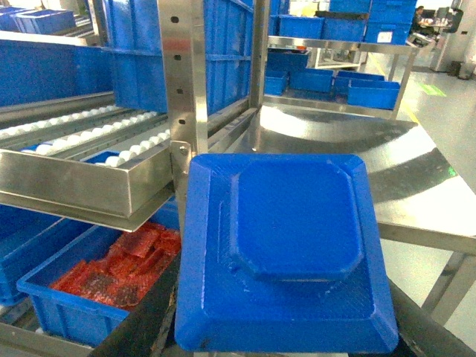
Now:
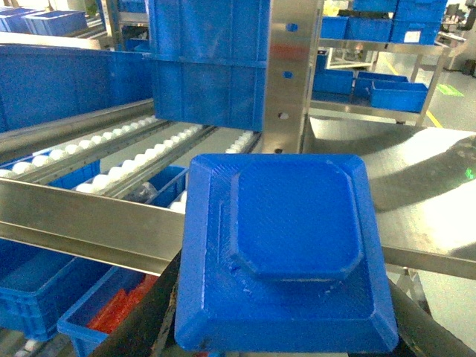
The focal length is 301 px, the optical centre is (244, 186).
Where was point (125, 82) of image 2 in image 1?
[90, 74]
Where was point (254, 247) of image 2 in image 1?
on the gripper
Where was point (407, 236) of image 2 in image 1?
hidden
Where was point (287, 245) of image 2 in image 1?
on the gripper
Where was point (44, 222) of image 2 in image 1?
out of view
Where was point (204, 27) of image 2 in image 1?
[153, 23]
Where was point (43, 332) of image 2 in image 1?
[9, 297]
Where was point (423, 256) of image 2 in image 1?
hidden
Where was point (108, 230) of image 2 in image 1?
[41, 184]
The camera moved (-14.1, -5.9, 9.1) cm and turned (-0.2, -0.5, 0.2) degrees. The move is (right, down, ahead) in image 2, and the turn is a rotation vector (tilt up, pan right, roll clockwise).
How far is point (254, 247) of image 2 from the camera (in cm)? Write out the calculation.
Same point in image 1: it moves with the camera, so can't triangulate
Depth by eye: about 5.8 cm
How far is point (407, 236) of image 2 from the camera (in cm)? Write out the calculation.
Same point in image 1: hidden, so can't triangulate
Depth by eye: about 50.8 cm
